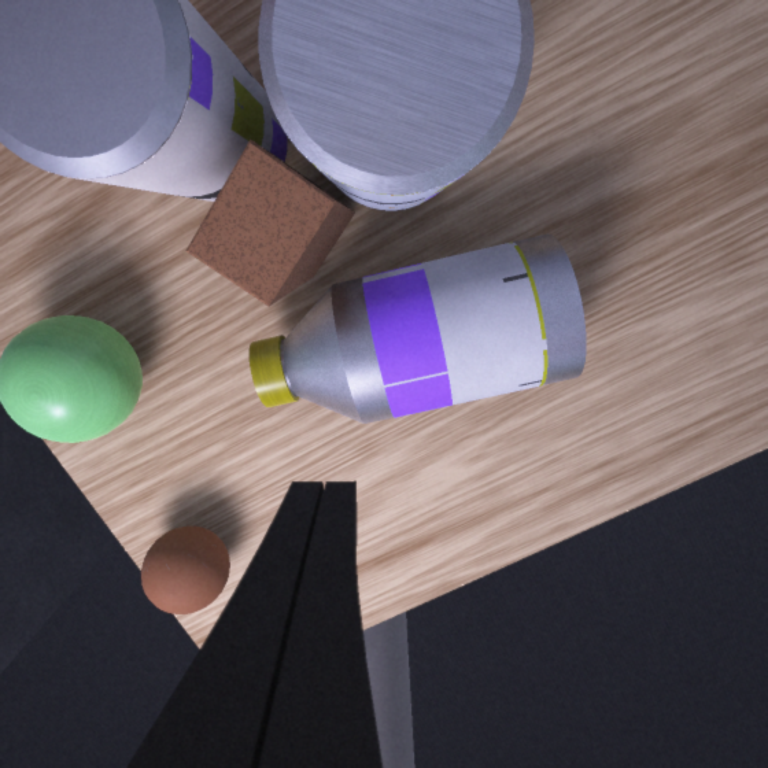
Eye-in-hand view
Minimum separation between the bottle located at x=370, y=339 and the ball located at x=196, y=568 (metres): 0.083
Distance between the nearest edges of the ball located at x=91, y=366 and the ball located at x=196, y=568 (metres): 0.060
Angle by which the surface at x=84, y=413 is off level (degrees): 38
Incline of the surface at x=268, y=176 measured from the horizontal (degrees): 0
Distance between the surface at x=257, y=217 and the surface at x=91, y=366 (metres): 0.119
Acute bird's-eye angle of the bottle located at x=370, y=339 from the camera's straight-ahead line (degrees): 77
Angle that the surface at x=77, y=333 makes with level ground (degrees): 66
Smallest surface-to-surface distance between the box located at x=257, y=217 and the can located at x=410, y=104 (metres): 0.004
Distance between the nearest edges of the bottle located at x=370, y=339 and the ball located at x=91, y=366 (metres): 0.055
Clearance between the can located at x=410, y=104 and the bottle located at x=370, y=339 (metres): 0.023
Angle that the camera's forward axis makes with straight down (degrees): 16
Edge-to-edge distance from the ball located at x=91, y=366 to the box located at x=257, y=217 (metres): 0.074
